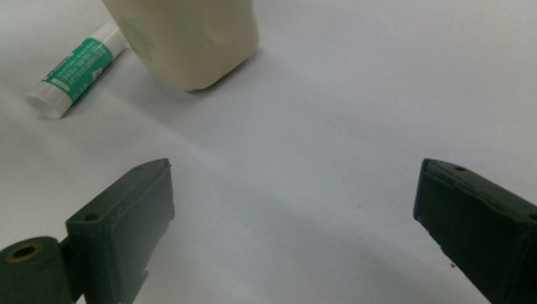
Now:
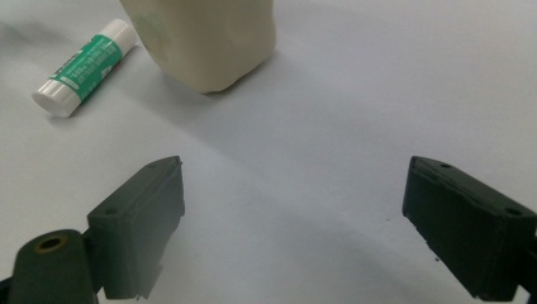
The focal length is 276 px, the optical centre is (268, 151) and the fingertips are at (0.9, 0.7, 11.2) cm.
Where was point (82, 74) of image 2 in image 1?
[73, 76]
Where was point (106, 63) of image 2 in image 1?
[97, 65]
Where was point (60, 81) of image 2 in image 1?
[51, 83]
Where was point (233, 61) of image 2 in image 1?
[215, 59]
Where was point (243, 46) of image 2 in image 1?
[224, 44]
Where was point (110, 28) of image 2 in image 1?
[101, 31]
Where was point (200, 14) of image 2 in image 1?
[178, 15]
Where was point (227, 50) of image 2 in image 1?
[207, 48]
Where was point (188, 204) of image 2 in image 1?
[177, 208]
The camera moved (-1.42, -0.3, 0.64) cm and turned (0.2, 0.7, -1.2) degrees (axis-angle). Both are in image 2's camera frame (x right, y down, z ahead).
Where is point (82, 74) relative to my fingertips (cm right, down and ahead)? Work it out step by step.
In image 1: (73, 76)
Lens distortion: small, but the point shifts too little to triangulate reliably
Estimated depth ≈ 20.3 cm
Right of the camera ≈ -13.8 cm
Down from the camera ≈ -5.8 cm
From the fingertips = (right, down, depth) - fingertips = (-13.8, -5.8, 20.3) - (0.9, 0.7, 11.2) = (-14.7, -6.5, 9.1) cm
Between the fingers? no
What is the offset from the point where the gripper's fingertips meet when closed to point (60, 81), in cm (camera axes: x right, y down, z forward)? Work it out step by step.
In image 1: (51, 83)
Lens distortion: small
With the camera's turn undone = (51, 83) rotated by (-0.2, -0.7, 1.2) degrees = (47, 79)
Parallax in x = 47 - 60 = -13 px
Pixels from centre = 47 - 268 = -221 px
Depth = (focal length × move right - pixels from centre × move ahead) / parallax = (276 × (-1.42) - (-221) × 0.64) / (-13) = (-391.92 - (-141.44)) / (-13) = -250.48 / (-13) = 19.3 cm
Right of the camera ≈ -14.7 cm
Down from the camera ≈ -4.9 cm
From the fingertips = (right, down, depth) - fingertips = (-14.7, -4.9, 19.3) - (0.9, 0.7, 11.2) = (-15.6, -5.6, 8.1) cm
Between the fingers? no
